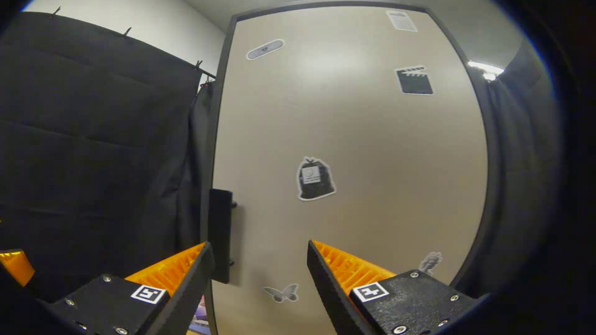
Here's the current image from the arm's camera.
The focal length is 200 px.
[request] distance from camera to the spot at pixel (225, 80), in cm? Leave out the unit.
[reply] 25.8
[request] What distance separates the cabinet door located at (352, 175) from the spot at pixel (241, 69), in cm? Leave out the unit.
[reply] 22.8
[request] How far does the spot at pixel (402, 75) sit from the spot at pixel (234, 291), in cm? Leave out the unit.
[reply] 40.1
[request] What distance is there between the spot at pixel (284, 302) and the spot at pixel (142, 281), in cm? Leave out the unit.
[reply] 21.6
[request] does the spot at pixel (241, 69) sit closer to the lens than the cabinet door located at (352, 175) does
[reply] no
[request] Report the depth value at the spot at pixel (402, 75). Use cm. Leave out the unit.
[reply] 19.8
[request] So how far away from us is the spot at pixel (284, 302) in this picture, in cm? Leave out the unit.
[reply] 21.6
